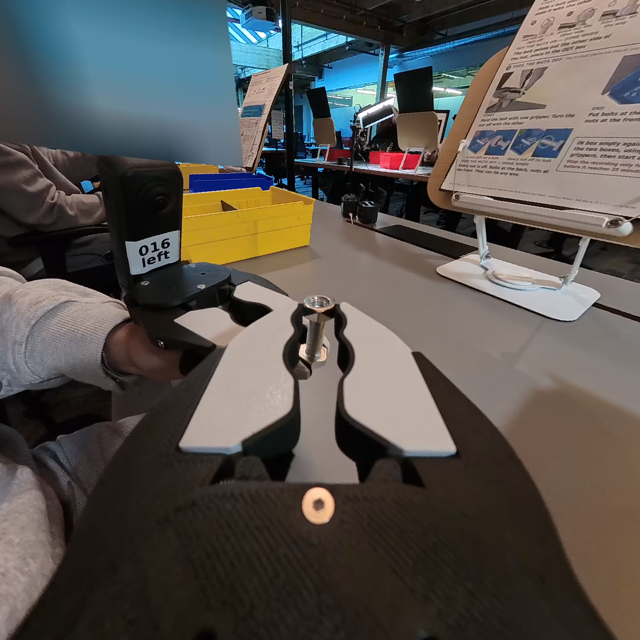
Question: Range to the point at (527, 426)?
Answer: About 24.7 centimetres

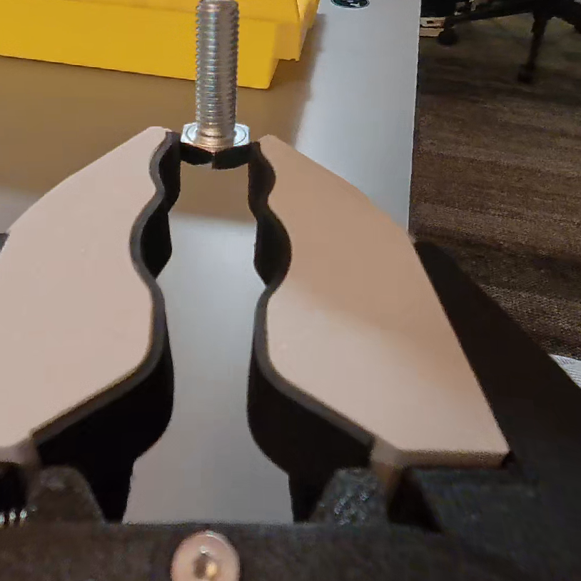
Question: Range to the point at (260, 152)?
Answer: About 11.4 centimetres

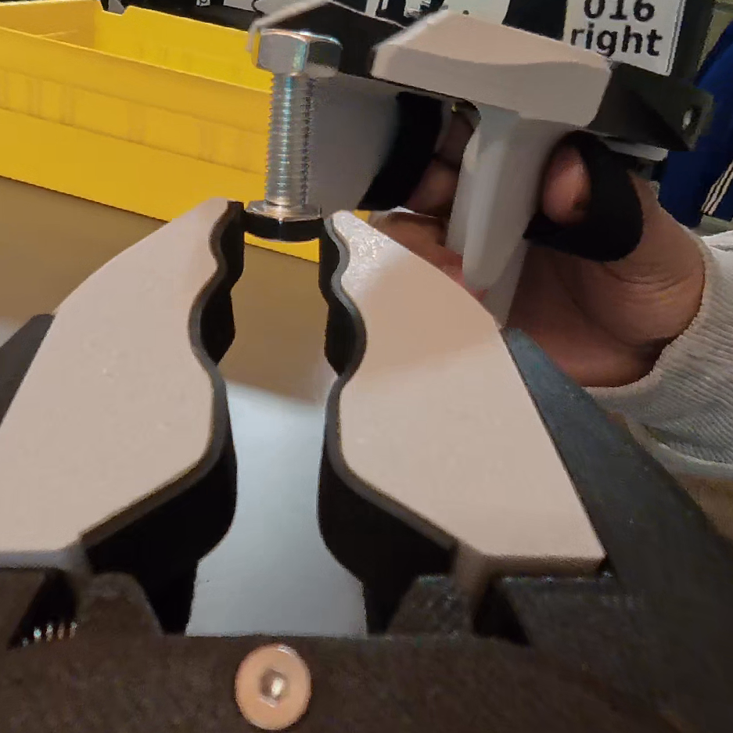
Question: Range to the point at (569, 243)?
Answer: About 17.5 centimetres

